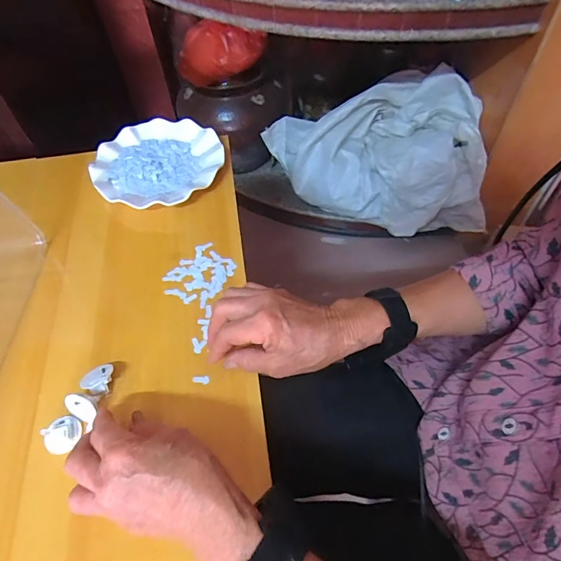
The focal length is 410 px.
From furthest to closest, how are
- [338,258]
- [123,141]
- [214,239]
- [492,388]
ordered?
[338,258]
[123,141]
[214,239]
[492,388]

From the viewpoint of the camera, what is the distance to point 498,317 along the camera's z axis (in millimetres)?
387

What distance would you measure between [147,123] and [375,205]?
0.612 m

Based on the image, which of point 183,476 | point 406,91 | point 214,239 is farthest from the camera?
point 406,91

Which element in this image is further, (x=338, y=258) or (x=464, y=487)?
(x=338, y=258)

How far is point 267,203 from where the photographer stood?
1.175m

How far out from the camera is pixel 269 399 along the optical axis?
17.38 inches

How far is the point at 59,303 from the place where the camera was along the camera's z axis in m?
0.475

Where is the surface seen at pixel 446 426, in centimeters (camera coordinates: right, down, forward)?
(15.9, 14.0, 39.1)

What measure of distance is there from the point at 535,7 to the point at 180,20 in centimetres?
79.0

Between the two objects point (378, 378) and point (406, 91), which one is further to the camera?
point (406, 91)

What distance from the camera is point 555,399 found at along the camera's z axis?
28.7 centimetres

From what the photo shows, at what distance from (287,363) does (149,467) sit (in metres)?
0.140

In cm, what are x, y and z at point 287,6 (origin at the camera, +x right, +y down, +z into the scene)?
(1.3, -48.9, 72.8)

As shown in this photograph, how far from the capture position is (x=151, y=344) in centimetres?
43.8

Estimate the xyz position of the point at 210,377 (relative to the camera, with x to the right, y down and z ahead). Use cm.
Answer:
(-7.1, 9.9, 41.4)

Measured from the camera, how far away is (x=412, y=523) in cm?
43.3

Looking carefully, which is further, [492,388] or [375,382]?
[375,382]

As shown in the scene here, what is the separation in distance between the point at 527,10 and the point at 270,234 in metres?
0.983

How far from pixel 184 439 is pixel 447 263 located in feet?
3.091

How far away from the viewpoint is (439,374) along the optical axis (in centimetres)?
45.7

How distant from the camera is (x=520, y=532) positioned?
0.928 ft

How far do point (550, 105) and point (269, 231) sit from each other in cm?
91.9
